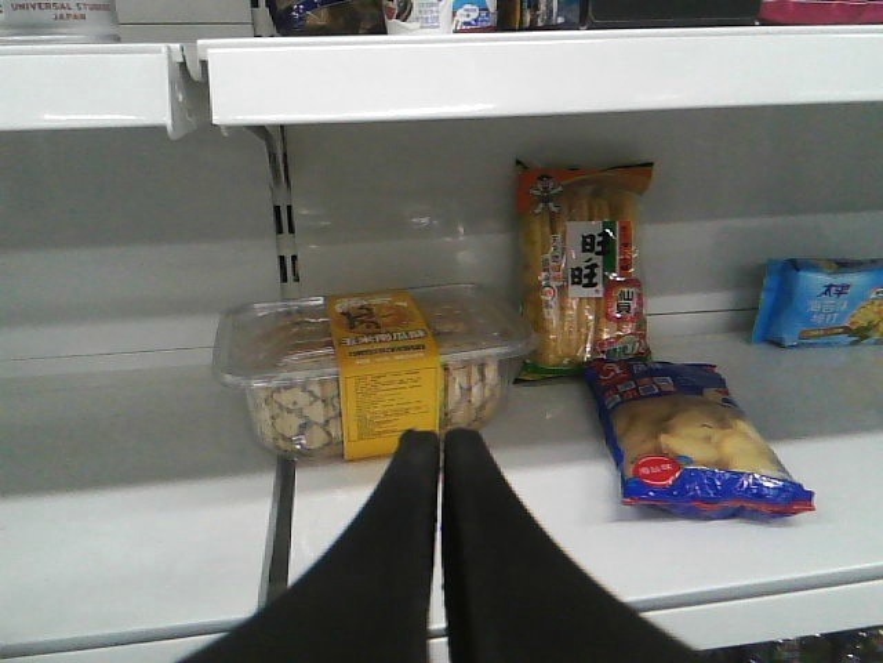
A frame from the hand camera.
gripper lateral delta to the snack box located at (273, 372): Left 11.6 centimetres.
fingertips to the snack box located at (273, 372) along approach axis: 33.3 centimetres.
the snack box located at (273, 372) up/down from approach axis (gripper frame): Down 14.2 centimetres.
